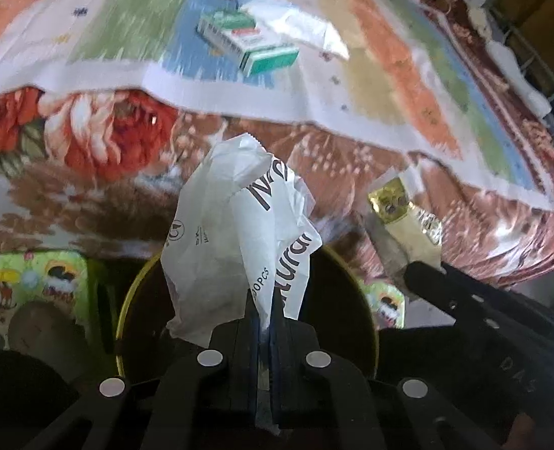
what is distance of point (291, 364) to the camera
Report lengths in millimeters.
83
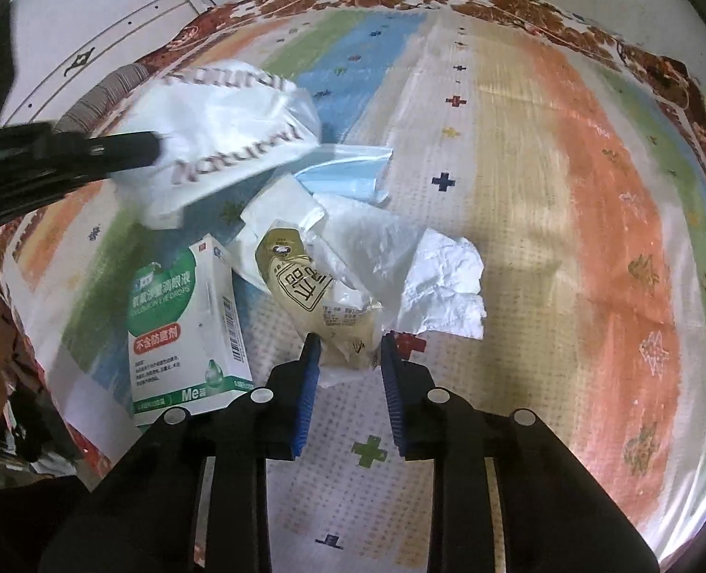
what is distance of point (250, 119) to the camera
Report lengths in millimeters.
141
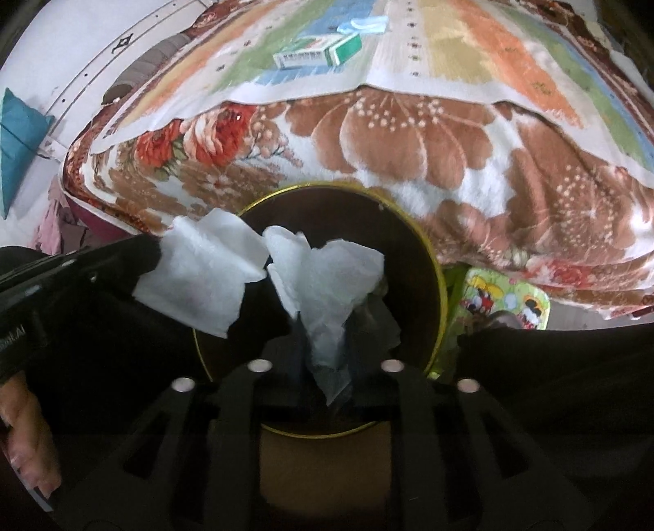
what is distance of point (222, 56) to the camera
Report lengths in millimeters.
362
